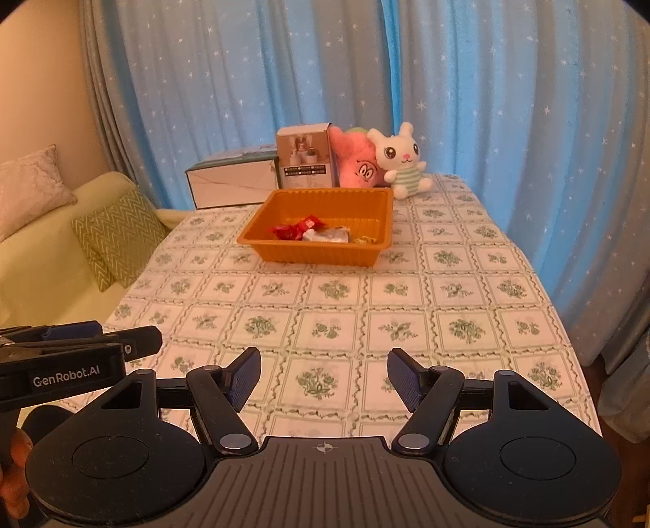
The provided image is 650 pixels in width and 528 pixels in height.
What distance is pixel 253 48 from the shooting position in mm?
828

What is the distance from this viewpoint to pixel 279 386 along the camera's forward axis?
36.7 centimetres

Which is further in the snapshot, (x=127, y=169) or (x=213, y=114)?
(x=127, y=169)

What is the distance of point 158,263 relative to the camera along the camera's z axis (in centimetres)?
62.7

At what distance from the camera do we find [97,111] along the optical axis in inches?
45.53

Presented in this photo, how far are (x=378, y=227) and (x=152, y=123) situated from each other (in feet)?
4.214

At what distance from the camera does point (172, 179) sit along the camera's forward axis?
1.371 metres

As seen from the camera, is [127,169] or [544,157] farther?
[127,169]

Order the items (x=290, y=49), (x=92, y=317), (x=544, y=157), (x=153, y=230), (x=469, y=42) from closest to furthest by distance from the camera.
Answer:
(x=469, y=42)
(x=544, y=157)
(x=290, y=49)
(x=92, y=317)
(x=153, y=230)

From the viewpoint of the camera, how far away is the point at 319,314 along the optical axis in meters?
0.459

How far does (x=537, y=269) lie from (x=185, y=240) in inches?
45.76

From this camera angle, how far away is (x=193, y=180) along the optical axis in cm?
77.9

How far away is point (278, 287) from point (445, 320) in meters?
0.279

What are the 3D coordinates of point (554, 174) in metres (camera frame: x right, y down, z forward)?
(0.716, -0.330, 0.701)

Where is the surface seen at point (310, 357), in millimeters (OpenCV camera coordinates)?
(-18, 103, 398)

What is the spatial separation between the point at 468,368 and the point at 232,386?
0.343 metres

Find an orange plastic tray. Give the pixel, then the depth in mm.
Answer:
[325,254], 526 mm

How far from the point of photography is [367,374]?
366mm
